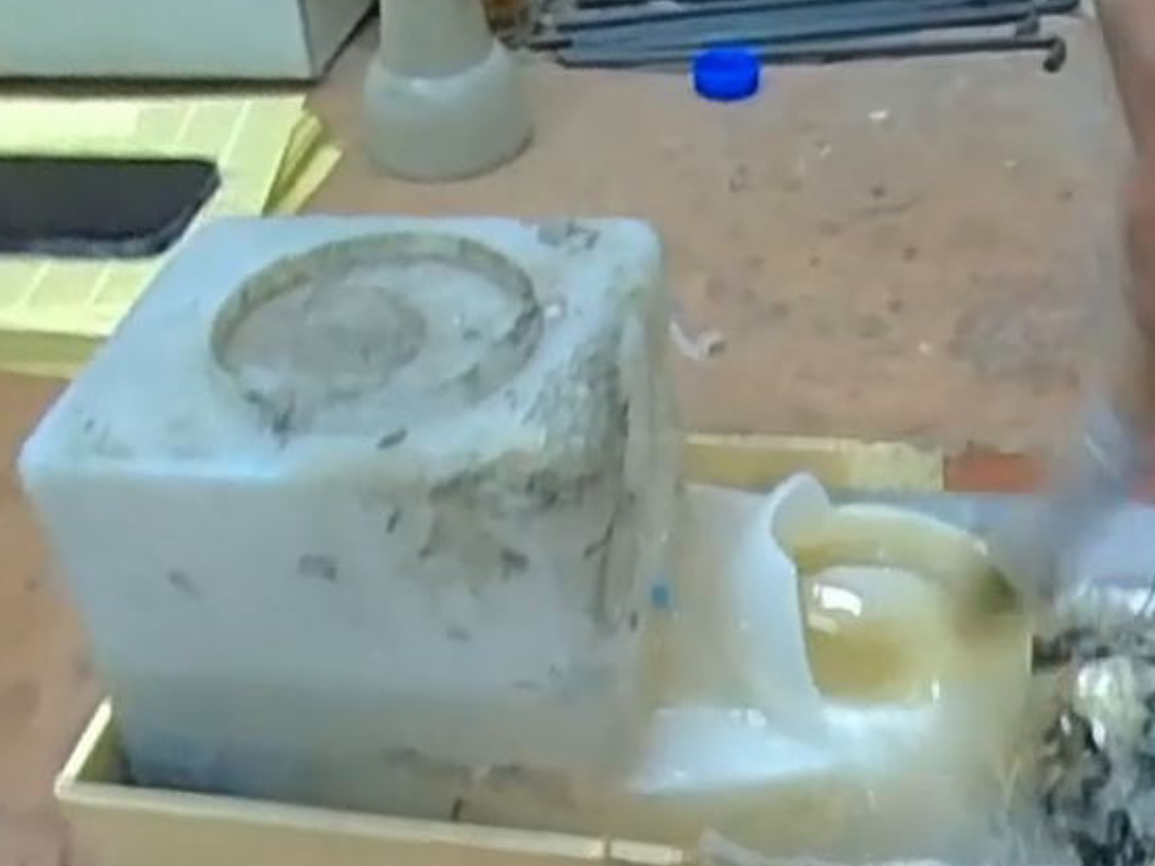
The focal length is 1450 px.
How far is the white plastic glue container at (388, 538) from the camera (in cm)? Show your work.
Endpoints: (17, 469), (677, 469)
Physical size ≈ 14.7 cm
Size in the image = 677 - 17 = 660 px
Distance = focal length × physical size / size in the image = 1450 × 14.7 / 660 = 32.3 cm
